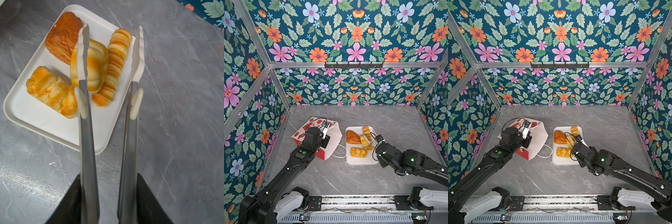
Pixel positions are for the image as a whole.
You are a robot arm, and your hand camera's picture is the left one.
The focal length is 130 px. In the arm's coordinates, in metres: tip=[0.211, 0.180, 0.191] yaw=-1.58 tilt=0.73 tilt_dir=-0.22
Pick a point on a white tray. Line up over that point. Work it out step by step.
White tray: pixel (40, 120)
Where the gripper would land: (106, 180)
Error right in the image: about -0.106 m
Error up in the image: about 0.067 m
Image right, in the arm's axes = (cos(yaw), sin(yaw)) = (cos(-1.58), sin(-1.58)) = (-0.009, -1.000)
Image up, in the arm's axes = (-sin(yaw), cos(yaw)) = (1.000, -0.009)
Move = error right * image right + error up * image up = -0.106 * (-0.009, -1.000) + 0.067 * (1.000, -0.009) = (0.068, 0.105) m
Goal = tip + move = (0.211, 0.180) + (0.068, 0.105) = (0.279, 0.285) m
Length of the move = sqrt(0.068^2 + 0.105^2) = 0.125 m
Already lined up (within 0.02 m)? 0.125 >= 0.02, so no
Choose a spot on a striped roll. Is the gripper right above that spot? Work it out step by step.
Striped roll: pixel (96, 65)
Where the gripper would land: (106, 180)
Error right in the image: about 0.002 m
Error up in the image: about 0.152 m
Image right, in the arm's axes = (cos(yaw), sin(yaw)) = (cos(-1.58), sin(-1.58)) = (-0.009, -1.000)
Image up, in the arm's axes = (-sin(yaw), cos(yaw)) = (1.000, -0.009)
Move = error right * image right + error up * image up = 0.002 * (-0.009, -1.000) + 0.152 * (1.000, -0.009) = (0.152, -0.003) m
Goal = tip + move = (0.211, 0.180) + (0.152, -0.003) = (0.363, 0.177) m
Length of the move = sqrt(0.152^2 + (-0.003)^2) = 0.152 m
Lined up (within 0.02 m)? 0.152 >= 0.02, so no
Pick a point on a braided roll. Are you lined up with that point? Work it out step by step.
Braided roll: pixel (52, 91)
Where the gripper would land: (106, 180)
Error right in the image: about -0.077 m
Error up in the image: about 0.111 m
Image right, in the arm's axes = (cos(yaw), sin(yaw)) = (cos(-1.58), sin(-1.58)) = (-0.009, -1.000)
Image up, in the arm's axes = (-sin(yaw), cos(yaw)) = (1.000, -0.009)
Move = error right * image right + error up * image up = -0.077 * (-0.009, -1.000) + 0.111 * (1.000, -0.009) = (0.112, 0.076) m
Goal = tip + move = (0.211, 0.180) + (0.112, 0.076) = (0.323, 0.256) m
Length of the move = sqrt(0.112^2 + 0.076^2) = 0.135 m
Lined up (within 0.02 m)? 0.135 >= 0.02, so no
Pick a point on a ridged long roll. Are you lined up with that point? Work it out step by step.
Ridged long roll: pixel (116, 64)
Where the gripper would land: (106, 180)
Error right in the image: about 0.051 m
Error up in the image: about 0.188 m
Image right, in the arm's axes = (cos(yaw), sin(yaw)) = (cos(-1.58), sin(-1.58)) = (-0.009, -1.000)
Image up, in the arm's axes = (-sin(yaw), cos(yaw)) = (1.000, -0.009)
Move = error right * image right + error up * image up = 0.051 * (-0.009, -1.000) + 0.188 * (1.000, -0.009) = (0.188, -0.053) m
Goal = tip + move = (0.211, 0.180) + (0.188, -0.053) = (0.399, 0.127) m
Length of the move = sqrt(0.188^2 + (-0.053)^2) = 0.195 m
Lined up (within 0.02 m)? 0.195 >= 0.02, so no
